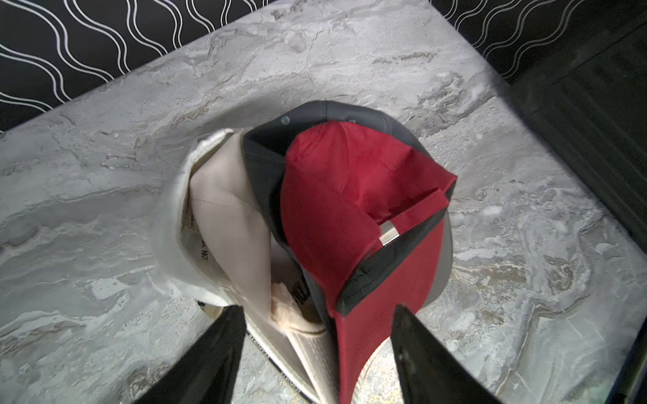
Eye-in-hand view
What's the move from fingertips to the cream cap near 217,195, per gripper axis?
left 2.8 in; up 0.5 in; forward 3.2 in
